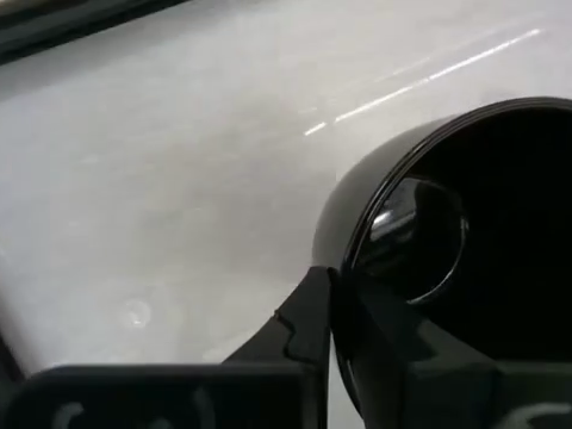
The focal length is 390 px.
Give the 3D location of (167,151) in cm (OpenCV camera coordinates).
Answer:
(-7.9, -4.2, 26.3)

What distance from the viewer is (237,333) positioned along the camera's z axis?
264mm

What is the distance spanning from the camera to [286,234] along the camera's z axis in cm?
27.3

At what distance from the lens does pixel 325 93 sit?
0.28 m

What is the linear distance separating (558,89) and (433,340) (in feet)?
1.15

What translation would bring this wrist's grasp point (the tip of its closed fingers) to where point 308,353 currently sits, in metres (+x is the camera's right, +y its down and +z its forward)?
(-0.011, 0.002, -0.049)

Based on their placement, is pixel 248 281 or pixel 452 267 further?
pixel 248 281

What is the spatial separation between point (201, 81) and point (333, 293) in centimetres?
22.1

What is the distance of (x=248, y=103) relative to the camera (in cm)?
27.4

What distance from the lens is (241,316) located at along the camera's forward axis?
0.868 feet

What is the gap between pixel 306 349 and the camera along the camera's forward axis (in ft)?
0.20

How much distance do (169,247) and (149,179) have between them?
4.7 centimetres

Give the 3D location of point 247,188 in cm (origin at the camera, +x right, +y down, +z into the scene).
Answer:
(-2.7, -1.8, 27.0)

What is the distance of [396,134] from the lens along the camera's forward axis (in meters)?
0.29

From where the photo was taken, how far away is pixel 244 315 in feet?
0.87

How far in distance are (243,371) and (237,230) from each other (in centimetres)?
23.5

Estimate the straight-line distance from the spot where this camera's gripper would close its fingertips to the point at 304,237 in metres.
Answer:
0.17

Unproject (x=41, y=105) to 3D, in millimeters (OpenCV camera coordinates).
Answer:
(-156, -69, 251)

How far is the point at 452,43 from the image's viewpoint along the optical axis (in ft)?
0.99

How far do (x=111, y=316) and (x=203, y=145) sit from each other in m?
0.13

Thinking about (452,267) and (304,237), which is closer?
(452,267)

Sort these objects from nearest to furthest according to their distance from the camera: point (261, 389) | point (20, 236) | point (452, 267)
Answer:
1. point (261, 389)
2. point (452, 267)
3. point (20, 236)

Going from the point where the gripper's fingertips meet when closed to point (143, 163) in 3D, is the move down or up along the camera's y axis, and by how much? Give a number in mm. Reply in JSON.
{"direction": "up", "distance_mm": 54}

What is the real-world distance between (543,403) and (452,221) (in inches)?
6.09

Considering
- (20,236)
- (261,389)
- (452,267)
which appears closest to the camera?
(261,389)

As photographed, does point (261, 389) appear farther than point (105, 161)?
No

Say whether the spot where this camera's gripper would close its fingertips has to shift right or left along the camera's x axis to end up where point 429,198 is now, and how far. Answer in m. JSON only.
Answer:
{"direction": "right", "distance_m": 0.053}
